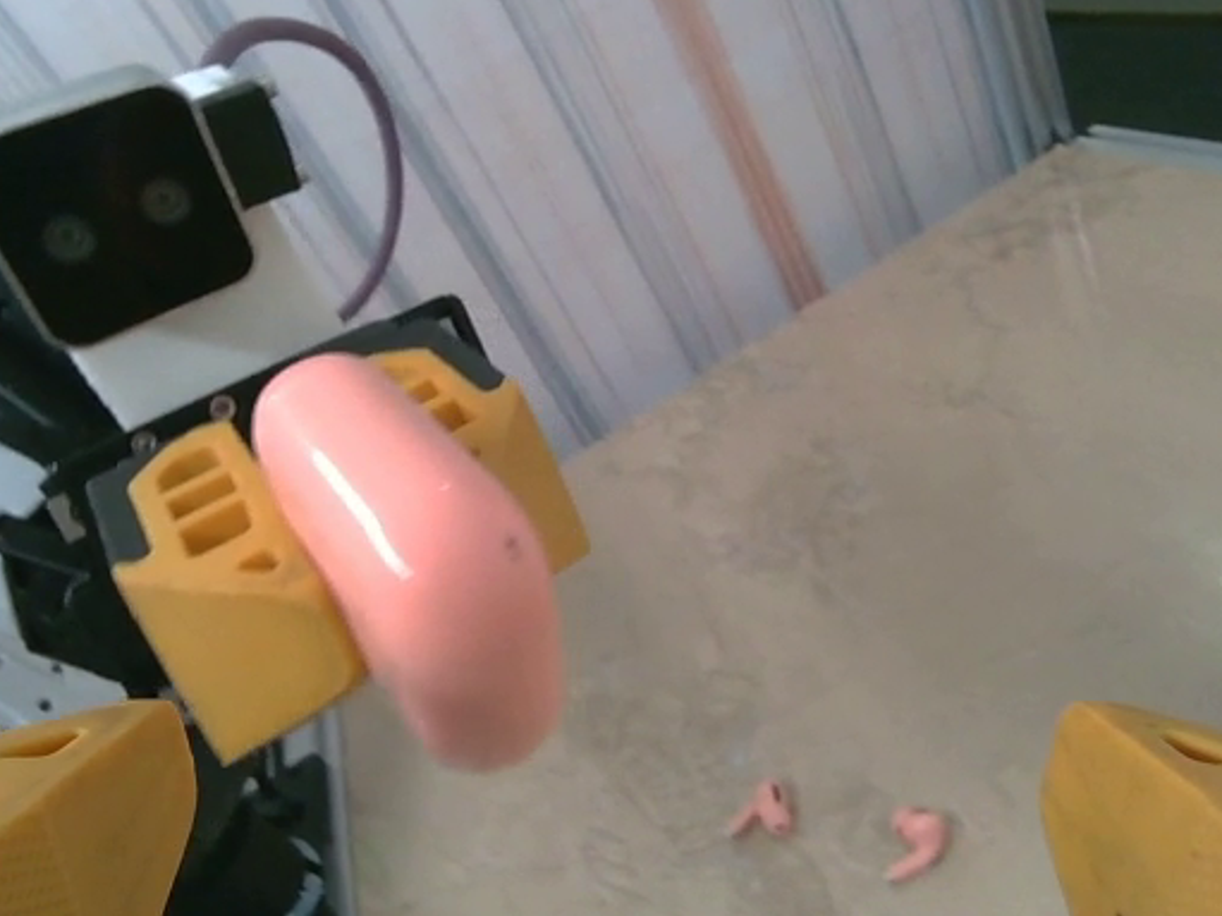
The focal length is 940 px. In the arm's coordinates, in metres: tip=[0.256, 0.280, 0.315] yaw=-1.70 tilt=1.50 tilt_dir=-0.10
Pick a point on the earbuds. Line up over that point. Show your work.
Earbuds: pixel (759, 809)
Spot straight below the gripper: below the image
Error right in the image ≈ -0.068 m
Error up in the image ≈ 0.205 m
Image right, in the arm's axes = (cos(yaw), sin(yaw)) = (cos(-1.70), sin(-1.70)) = (-0.129, -0.992)
Image up, in the arm's axes = (-sin(yaw), cos(yaw)) = (0.992, -0.129)
Move = error right × image right + error up × image up = -0.068 × (-0.129, -0.992) + 0.205 × (0.992, -0.129) = (0.212, 0.041) m
New position = tip + move = (0.256, 0.280) + (0.212, 0.041) = (0.468, 0.321) m
Length of the move = √(0.212² + 0.041²) = 0.216 m
Lined up before moving (within 0.02 m)? 0.216 ≥ 0.02, so no
